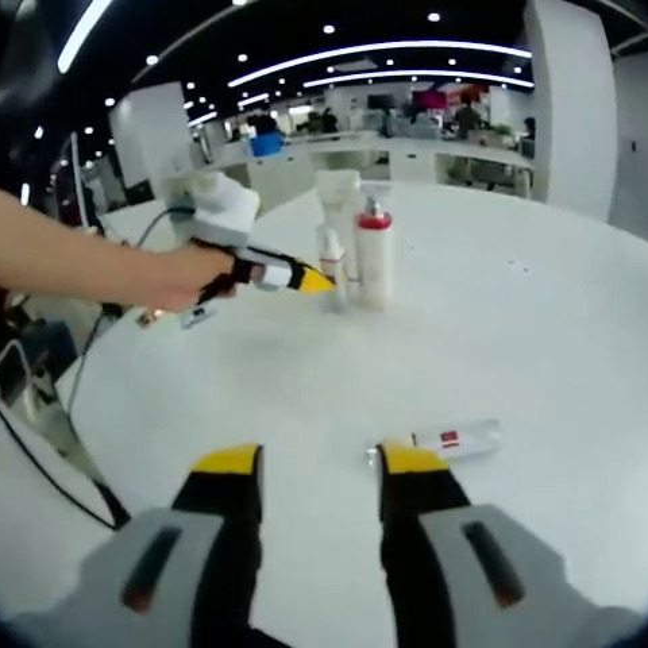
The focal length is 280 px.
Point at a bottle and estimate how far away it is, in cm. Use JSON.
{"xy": [374, 232], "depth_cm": 31.8}
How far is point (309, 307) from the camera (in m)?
0.418
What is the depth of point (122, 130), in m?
2.897
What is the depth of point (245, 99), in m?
4.414
